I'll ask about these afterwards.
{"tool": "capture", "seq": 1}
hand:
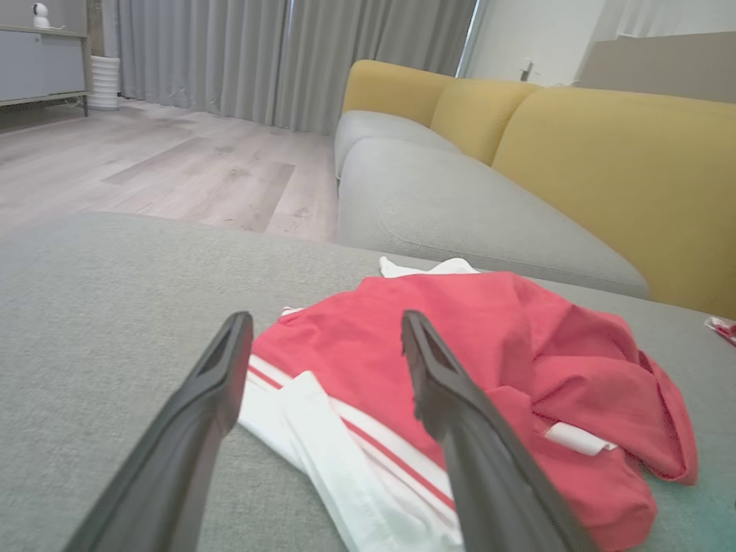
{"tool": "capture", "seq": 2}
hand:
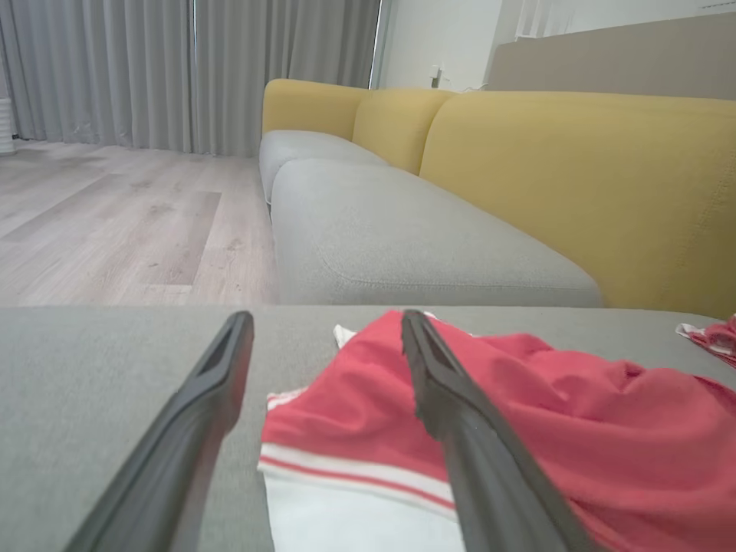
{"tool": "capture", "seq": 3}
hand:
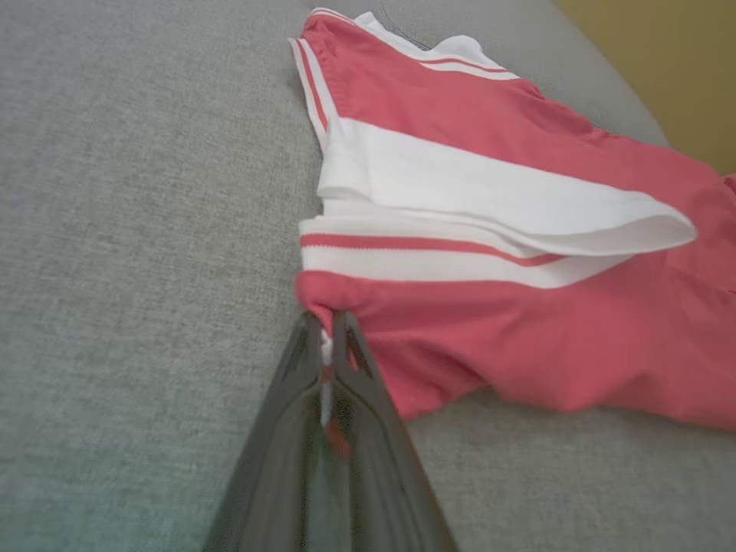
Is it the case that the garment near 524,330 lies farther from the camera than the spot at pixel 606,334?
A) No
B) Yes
A)

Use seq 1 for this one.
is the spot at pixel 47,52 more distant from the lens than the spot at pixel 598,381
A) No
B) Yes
B)

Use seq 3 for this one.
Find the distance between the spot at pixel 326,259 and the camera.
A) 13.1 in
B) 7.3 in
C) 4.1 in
C)

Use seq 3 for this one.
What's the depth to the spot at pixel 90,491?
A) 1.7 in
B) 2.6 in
B)

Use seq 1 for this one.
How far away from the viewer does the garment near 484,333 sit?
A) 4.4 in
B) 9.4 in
B)

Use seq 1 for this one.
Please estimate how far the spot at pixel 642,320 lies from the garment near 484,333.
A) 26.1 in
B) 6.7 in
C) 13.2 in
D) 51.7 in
C)

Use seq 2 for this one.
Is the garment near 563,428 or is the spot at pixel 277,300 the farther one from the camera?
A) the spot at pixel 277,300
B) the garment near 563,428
A)

